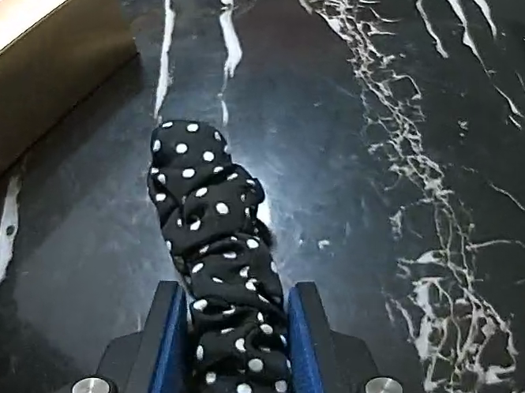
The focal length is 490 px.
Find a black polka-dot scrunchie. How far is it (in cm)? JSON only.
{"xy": [223, 252], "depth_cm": 11.9}
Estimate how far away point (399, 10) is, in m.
0.20
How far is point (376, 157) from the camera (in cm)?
15.8
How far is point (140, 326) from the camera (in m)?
0.13
